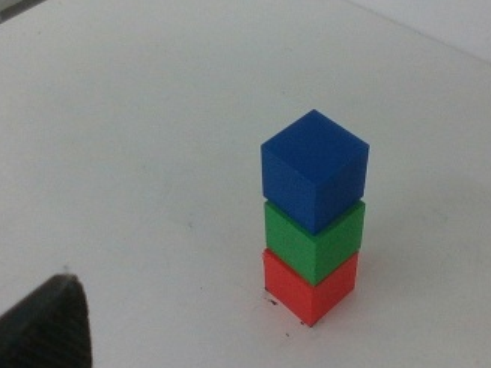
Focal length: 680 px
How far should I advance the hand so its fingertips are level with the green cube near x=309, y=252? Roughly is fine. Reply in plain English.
Roughly 30 cm.
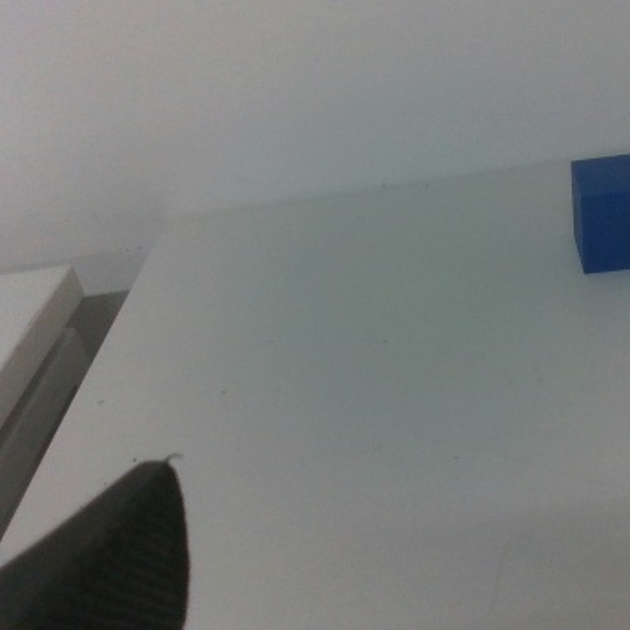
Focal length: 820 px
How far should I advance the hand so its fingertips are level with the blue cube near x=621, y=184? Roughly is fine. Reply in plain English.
Roughly 34 cm.
